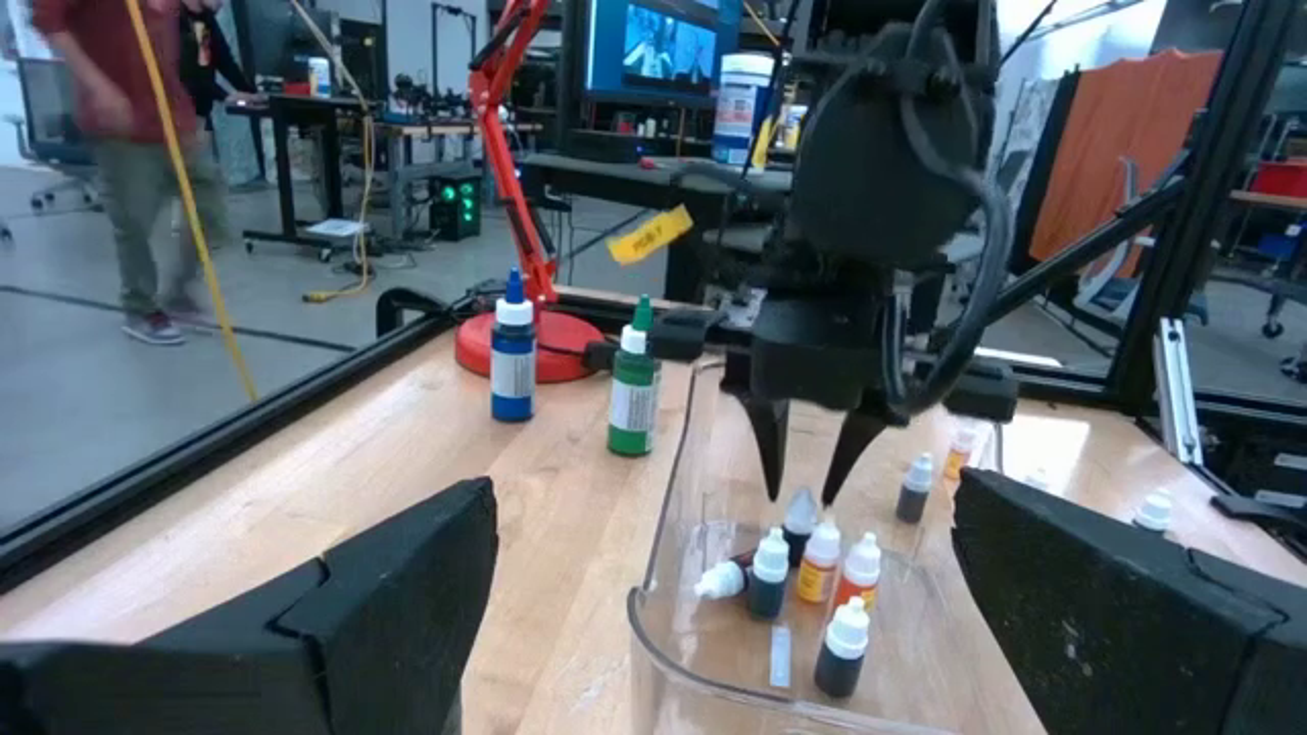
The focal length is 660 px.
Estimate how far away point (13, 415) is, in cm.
184.4
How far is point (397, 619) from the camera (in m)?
0.07
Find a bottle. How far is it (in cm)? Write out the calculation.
Pixel: (627, 380)
Edges: (630, 454), (642, 297)
Apparent span = sqrt((642 - 630)^2 + (454 - 297)^2) = 157 px
True span: about 11.3 cm
Distance = focal length * true span / apparent span = 660 * 11.3 / 157 = 47.5 cm
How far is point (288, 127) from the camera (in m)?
3.40
